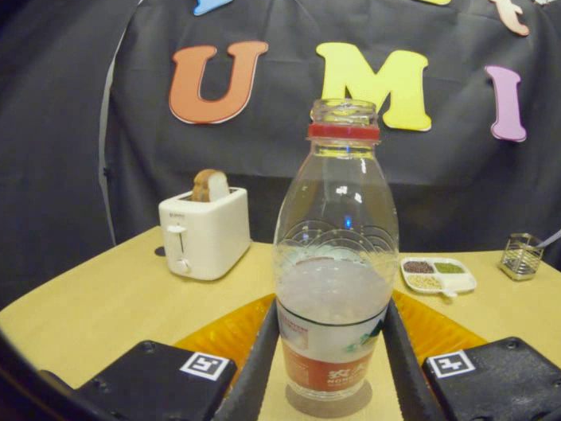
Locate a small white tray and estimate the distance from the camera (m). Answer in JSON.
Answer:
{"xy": [438, 274], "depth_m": 0.463}

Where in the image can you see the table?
[114, 305]

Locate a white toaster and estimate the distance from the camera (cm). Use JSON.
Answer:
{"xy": [204, 233], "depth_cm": 44.3}

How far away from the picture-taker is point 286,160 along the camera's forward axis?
678mm

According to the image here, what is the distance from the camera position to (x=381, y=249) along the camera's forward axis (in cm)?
9.8

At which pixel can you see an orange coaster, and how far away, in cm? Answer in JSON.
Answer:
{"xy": [441, 333], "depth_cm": 8.4}

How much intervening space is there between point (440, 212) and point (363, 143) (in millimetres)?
706

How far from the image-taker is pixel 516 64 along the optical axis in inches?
19.21

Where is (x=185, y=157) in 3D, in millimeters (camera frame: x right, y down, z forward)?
(-285, -173, 723)

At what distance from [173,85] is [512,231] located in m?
1.267

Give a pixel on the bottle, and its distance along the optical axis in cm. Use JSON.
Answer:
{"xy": [335, 273], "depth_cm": 9.8}

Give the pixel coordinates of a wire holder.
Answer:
(520, 257)

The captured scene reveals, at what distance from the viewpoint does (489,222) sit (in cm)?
64.0

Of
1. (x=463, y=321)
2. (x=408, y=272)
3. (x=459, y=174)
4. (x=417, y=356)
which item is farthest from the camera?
(x=459, y=174)

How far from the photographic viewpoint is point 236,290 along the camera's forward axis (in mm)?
455

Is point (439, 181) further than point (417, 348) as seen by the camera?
Yes

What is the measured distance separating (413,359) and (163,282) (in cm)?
49.1

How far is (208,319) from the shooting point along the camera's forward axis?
0.368 metres

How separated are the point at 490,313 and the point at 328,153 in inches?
19.01

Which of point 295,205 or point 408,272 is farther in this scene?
point 408,272

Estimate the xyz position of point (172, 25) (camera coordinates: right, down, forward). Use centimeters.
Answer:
(-44.9, -74.4, 65.3)

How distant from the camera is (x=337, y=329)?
101 millimetres

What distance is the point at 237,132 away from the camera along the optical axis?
27.02 inches
